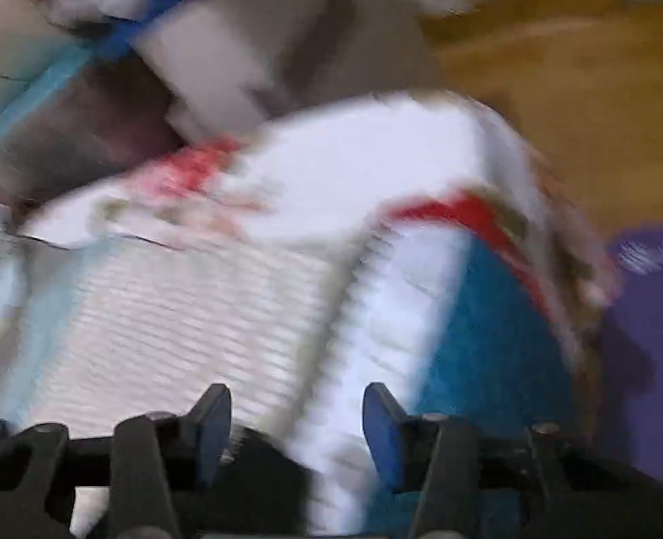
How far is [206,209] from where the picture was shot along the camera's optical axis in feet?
1.265

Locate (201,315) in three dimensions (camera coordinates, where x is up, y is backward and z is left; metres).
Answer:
(-0.027, -0.293, 0.077)

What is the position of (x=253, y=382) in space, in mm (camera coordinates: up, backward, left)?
(-55, -242, 38)

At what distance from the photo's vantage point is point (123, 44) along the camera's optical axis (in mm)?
434

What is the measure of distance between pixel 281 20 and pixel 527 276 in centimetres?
32.6

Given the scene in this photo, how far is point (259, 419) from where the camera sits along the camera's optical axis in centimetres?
22.6

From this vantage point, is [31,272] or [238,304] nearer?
[238,304]

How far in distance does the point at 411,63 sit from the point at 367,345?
506 millimetres

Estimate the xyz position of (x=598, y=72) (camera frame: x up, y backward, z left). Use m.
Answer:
(0.492, -1.082, -0.674)

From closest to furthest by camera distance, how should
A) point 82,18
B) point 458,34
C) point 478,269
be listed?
point 478,269
point 82,18
point 458,34

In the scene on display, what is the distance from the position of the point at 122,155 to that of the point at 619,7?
1.358 meters

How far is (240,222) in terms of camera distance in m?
0.344

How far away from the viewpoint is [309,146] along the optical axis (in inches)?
14.68

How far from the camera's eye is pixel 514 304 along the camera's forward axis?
0.256 m

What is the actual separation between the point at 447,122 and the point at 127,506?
0.296 m

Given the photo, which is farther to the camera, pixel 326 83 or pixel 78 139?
pixel 78 139

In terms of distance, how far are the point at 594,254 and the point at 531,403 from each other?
0.173 metres

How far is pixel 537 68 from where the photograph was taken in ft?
3.945

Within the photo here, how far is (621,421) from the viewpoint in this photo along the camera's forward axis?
64.6 centimetres

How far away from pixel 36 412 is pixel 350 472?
11.47 inches

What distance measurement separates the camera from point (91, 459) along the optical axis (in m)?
0.080

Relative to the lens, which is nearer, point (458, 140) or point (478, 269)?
point (478, 269)

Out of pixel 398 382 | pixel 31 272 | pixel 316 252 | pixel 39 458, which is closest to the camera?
pixel 39 458
